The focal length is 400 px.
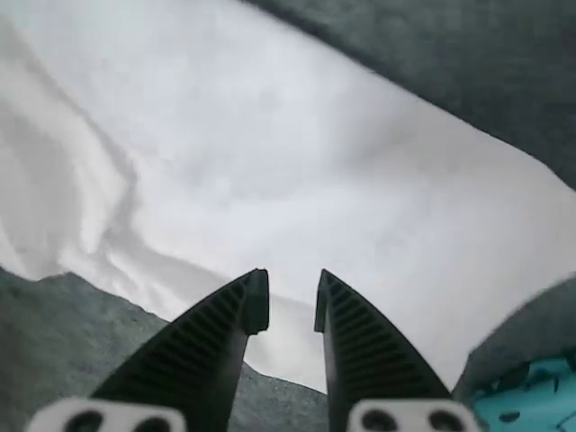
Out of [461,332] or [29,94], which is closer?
[29,94]

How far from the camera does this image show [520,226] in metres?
0.179

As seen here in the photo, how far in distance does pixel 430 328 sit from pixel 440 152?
0.304ft

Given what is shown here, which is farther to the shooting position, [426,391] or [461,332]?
[461,332]

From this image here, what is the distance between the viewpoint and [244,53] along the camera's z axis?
0.489ft

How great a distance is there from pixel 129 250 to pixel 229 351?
0.374 feet

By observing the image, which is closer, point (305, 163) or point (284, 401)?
point (305, 163)

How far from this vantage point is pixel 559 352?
214mm

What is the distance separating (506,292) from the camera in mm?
195

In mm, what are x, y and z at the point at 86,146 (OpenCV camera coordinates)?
(-86, -29, 168)

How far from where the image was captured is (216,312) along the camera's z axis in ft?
0.353

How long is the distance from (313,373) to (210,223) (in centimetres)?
10.3

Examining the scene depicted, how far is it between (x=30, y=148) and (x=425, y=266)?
18.0 centimetres

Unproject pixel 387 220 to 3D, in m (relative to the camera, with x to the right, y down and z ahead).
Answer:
(0.040, 0.002, 0.179)

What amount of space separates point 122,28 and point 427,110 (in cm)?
11.6

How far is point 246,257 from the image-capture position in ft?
0.627

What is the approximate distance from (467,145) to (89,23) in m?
0.149

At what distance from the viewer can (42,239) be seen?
0.618 ft

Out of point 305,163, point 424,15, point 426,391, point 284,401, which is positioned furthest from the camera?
point 284,401

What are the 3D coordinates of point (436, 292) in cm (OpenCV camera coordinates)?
(6.8, 3.6, 19.6)

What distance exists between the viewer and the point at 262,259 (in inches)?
7.52

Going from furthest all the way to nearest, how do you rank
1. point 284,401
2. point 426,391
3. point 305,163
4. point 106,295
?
point 284,401, point 106,295, point 305,163, point 426,391

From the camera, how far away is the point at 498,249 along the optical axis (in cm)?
18.4
